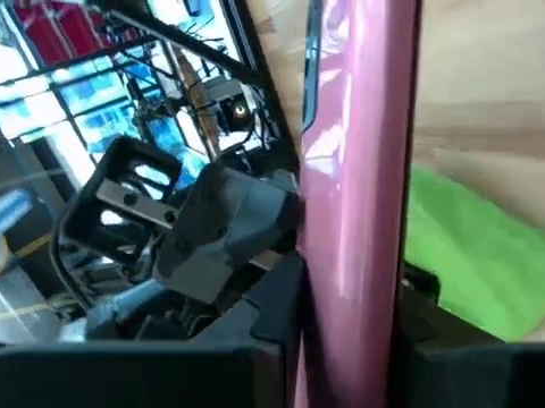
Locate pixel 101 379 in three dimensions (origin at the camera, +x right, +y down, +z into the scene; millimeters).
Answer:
(-16, 17, 35)

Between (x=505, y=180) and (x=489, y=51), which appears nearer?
(x=489, y=51)

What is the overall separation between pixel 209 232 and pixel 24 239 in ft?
13.554

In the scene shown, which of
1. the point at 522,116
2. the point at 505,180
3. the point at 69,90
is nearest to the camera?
the point at 522,116

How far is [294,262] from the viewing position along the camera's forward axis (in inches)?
3.74

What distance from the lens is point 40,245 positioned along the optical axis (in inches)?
142.58

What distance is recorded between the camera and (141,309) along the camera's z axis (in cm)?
23.6

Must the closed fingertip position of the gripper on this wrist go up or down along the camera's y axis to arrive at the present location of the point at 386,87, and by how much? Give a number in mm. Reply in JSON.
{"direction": "up", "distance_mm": 39}

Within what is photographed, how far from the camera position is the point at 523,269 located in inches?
11.35

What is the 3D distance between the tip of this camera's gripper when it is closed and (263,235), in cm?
3.5

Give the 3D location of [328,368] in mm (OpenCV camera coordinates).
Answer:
(11, 32, 70)

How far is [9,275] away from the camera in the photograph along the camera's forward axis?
3.660 m

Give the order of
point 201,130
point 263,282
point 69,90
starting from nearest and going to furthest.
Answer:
point 263,282 < point 201,130 < point 69,90

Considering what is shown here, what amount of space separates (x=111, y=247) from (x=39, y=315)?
14.532 feet

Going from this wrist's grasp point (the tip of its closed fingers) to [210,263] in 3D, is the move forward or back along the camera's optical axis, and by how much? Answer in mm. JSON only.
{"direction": "forward", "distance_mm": 45}

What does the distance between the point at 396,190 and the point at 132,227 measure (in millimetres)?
147

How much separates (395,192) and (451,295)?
38.3cm

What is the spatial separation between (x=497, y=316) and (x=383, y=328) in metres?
0.346

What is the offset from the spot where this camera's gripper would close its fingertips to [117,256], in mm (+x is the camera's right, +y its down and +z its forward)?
(-90, 5, 71)

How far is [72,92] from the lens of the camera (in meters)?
3.140

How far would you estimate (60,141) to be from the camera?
337.0 cm

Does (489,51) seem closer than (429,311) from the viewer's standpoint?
No

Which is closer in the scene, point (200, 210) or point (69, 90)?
point (200, 210)

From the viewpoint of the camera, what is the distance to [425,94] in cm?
32.7

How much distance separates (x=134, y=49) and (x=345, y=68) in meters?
2.678

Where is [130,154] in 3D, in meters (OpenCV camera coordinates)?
(-0.070, -0.024, 0.184)

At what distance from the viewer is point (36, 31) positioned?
2.595m
